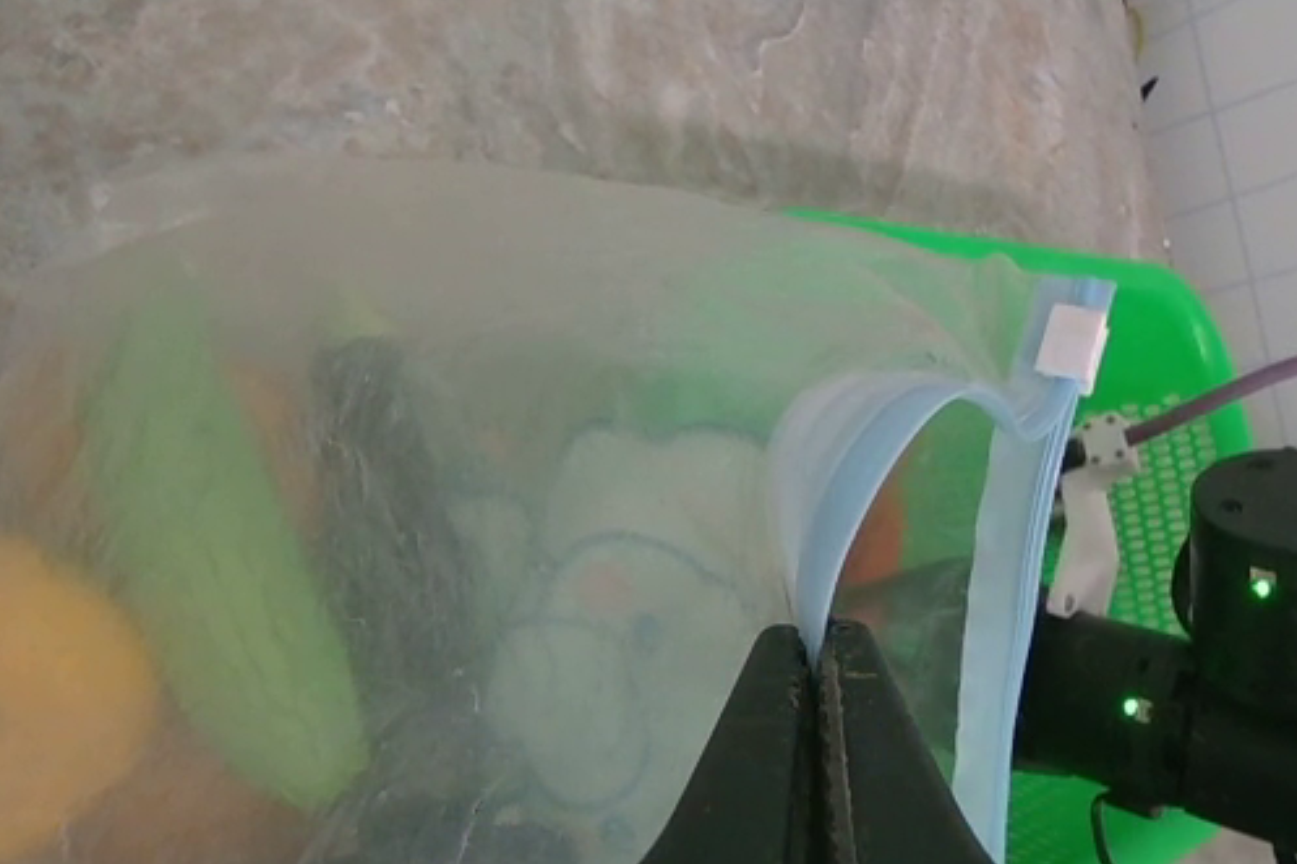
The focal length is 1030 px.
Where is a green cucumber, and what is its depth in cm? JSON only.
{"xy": [204, 531], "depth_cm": 28.3}
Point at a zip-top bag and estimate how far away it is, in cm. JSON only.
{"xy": [491, 377], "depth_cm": 31.7}
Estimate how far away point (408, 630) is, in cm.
29.8
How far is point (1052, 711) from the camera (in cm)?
34.5
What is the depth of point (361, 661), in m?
0.293
